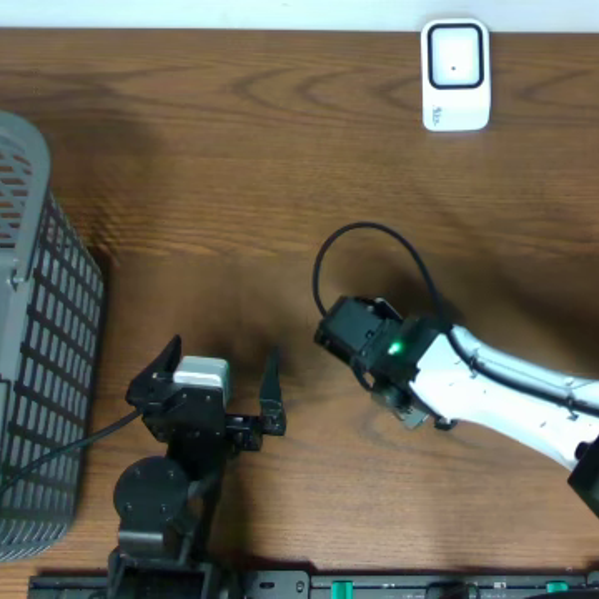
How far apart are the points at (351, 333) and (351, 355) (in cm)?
2.8
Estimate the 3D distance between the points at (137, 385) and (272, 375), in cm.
12.2
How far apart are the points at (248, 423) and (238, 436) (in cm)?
2.2
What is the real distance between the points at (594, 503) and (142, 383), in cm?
42.8
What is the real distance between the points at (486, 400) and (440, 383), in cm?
4.9
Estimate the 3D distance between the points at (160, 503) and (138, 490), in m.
0.02
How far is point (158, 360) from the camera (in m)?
0.72
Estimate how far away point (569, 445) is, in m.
0.49
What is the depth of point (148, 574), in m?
0.64
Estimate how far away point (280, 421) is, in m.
0.72
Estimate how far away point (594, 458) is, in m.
0.47
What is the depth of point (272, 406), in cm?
70.7
